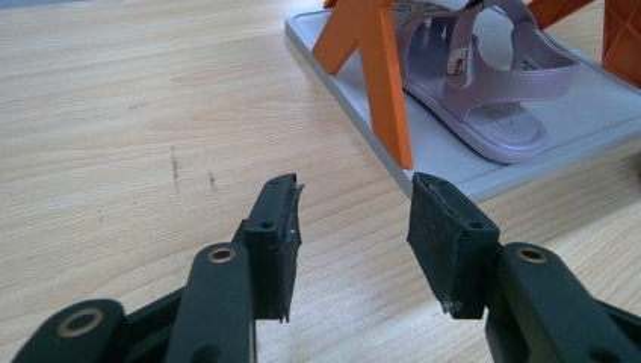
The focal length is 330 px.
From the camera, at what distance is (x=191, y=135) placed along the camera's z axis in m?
0.23

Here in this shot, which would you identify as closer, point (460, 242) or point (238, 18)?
point (460, 242)

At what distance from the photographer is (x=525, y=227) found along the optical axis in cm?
19.2

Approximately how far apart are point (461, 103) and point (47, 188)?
25.6cm

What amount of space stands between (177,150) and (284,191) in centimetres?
15.5

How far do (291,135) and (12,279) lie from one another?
16.8 centimetres

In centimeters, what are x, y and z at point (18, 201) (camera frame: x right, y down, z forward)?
(-17.2, 1.1, 18.6)

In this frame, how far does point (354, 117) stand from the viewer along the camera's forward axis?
0.781ft

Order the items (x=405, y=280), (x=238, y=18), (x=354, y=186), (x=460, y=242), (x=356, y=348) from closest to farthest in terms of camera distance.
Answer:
(x=460, y=242), (x=356, y=348), (x=405, y=280), (x=354, y=186), (x=238, y=18)

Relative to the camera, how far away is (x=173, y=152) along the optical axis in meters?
0.22

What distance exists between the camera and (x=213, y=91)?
0.26 meters

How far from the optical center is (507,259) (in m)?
0.07

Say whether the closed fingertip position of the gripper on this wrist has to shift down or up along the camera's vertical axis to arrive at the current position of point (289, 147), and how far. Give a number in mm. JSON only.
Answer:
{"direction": "up", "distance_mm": 31}

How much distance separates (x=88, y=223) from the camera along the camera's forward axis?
0.18 metres

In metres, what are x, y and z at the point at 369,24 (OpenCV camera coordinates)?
(0.028, -0.089, 0.185)

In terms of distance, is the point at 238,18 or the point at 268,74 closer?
the point at 268,74

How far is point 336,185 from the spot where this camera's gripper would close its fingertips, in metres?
0.09

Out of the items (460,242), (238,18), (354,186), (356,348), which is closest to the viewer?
(460,242)

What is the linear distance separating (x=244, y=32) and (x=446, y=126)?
216 millimetres

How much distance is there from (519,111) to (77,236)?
0.917ft

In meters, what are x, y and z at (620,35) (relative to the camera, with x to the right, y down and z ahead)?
(0.248, -0.121, 0.270)

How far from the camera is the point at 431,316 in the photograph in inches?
6.18

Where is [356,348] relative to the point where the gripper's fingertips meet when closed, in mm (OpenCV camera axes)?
(6, 67, 33)

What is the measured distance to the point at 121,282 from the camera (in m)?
0.16

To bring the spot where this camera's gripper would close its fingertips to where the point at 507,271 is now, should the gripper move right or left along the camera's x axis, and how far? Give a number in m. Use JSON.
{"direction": "right", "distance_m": 0.028}

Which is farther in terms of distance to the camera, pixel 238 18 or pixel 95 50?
pixel 238 18
